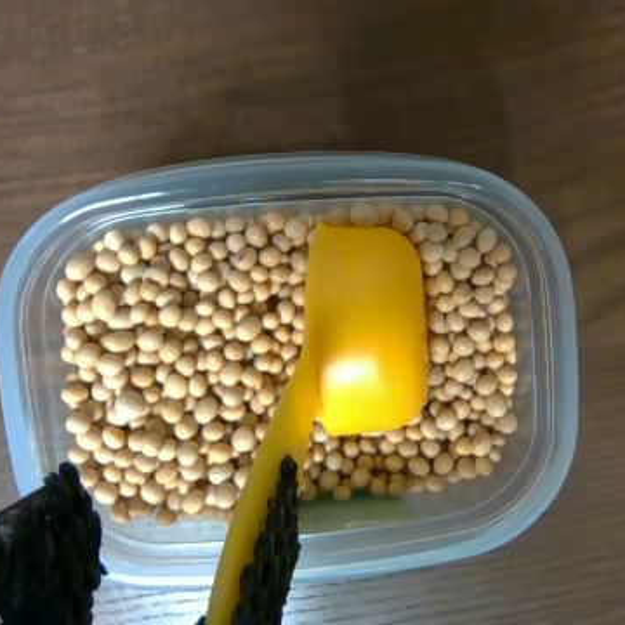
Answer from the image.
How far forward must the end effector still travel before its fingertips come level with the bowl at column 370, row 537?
5.1cm
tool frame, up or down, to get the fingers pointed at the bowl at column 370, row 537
Down
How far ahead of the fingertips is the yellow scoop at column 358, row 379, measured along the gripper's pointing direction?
5.7cm
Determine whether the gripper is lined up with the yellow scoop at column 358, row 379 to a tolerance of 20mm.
Yes
